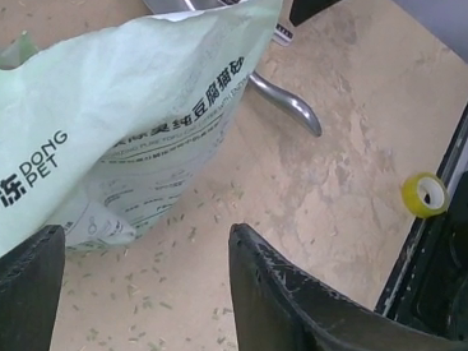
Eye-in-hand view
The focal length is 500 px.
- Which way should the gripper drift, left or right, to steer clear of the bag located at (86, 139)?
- Right
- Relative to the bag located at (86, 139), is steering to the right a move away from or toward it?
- Away from
